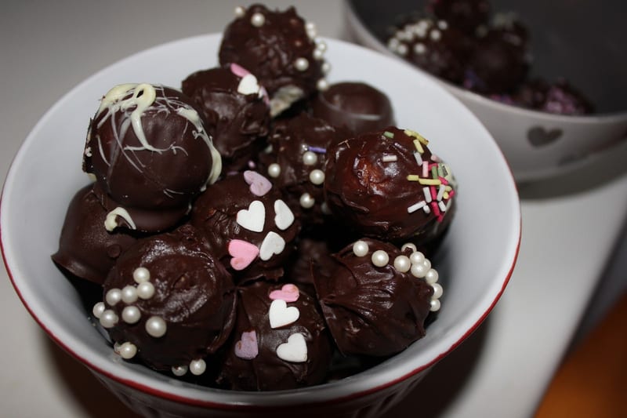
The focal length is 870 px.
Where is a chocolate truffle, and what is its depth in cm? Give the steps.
Pixel: (149, 156)
Endpoints: (144, 84), (152, 231)
Apparent size = sqrt((152 - 144)^2 + (231 - 84)^2) = 147 px
Actual size ≈ 3.7 cm
Distance = focal length * actual size / apparent size = 870 * 3.7 / 147 = 21.9 cm
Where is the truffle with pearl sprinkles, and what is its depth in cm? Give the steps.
Pixel: (168, 302)
Endpoints: (161, 369), (177, 228)
Apparent size = sqrt((177 - 161)^2 + (369 - 228)^2) = 142 px
Actual size ≈ 3.4 cm
Distance = focal length * actual size / apparent size = 870 * 3.4 / 142 = 20.8 cm
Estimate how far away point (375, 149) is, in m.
0.225
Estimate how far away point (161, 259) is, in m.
0.211
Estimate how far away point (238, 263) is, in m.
0.223
